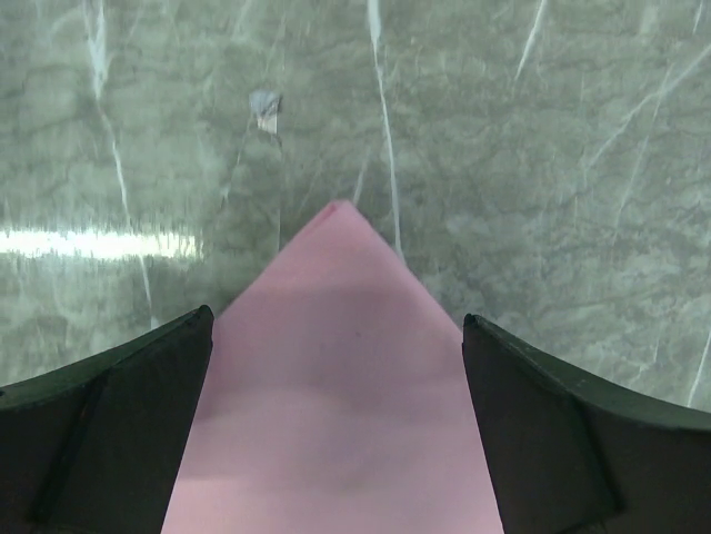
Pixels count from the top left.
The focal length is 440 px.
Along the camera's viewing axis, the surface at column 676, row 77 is 20 centimetres out.
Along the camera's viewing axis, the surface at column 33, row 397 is 7 centimetres out.
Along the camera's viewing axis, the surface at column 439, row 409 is 19 centimetres out.
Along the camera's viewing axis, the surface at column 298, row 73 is 16 centimetres out.
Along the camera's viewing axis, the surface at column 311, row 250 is 17 centimetres out.
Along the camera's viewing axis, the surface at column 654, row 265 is 21 centimetres out.
